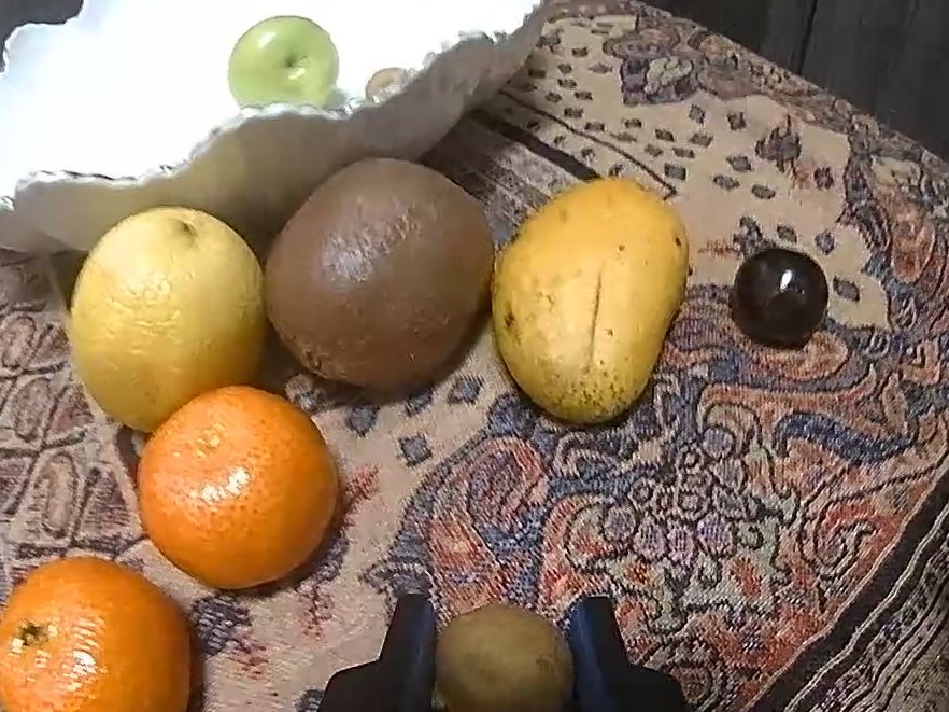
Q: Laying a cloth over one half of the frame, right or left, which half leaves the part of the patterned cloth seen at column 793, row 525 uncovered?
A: left
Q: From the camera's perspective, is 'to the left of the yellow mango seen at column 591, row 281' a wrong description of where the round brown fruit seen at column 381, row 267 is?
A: no
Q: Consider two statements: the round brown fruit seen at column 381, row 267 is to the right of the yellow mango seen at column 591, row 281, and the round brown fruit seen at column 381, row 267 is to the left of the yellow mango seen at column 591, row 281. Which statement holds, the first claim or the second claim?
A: the second claim
